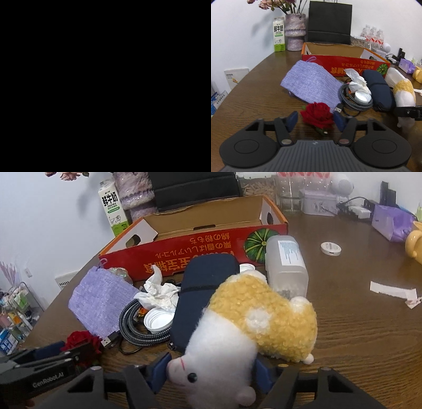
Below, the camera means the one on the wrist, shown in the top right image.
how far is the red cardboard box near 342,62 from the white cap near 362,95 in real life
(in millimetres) 121
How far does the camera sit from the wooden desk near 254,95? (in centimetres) 22.8
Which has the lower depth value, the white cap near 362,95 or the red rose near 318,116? red rose
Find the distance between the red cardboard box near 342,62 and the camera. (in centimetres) 28.1
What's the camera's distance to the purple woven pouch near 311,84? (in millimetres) 217
